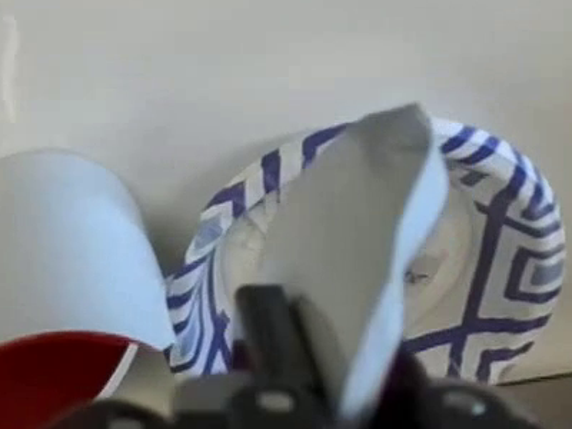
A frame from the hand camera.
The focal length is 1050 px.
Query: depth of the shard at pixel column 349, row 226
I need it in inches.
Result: ~6.4 in.
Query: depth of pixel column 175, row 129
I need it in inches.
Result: ~14.6 in.
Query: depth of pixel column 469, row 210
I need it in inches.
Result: ~16.3 in.
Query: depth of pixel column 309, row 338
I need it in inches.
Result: ~6.2 in.
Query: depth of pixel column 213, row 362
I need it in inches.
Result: ~16.0 in.
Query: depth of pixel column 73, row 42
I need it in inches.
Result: ~13.5 in.
